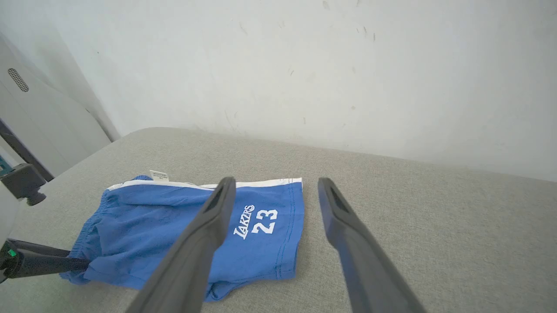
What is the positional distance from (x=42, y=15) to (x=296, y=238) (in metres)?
1.288

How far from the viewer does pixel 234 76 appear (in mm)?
606

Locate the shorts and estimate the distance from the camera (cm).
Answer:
(144, 226), 29.0 cm

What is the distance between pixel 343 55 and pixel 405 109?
18.4 cm

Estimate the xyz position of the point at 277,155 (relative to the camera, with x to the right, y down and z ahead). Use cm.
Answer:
(0.1, 0.0, 44.0)

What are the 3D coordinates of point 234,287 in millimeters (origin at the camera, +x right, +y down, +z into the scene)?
(-46, 141, 229)

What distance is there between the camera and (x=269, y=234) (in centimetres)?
27.2

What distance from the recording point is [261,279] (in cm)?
22.8

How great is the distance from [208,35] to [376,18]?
1.338ft

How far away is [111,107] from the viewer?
971 millimetres

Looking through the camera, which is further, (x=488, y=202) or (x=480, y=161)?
(x=480, y=161)

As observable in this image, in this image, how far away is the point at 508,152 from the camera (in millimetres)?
440

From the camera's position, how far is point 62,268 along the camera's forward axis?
0.232 m

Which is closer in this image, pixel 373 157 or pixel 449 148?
pixel 373 157

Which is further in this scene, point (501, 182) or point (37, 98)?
point (37, 98)

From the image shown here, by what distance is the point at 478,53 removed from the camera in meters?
0.367

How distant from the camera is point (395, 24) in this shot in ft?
1.290

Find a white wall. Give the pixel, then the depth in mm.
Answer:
(304, 65), 508 mm

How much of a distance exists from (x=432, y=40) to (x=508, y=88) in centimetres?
16.9
